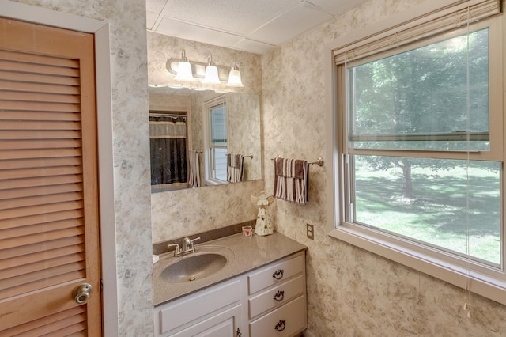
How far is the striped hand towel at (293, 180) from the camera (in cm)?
185.8
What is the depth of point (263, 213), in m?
2.12
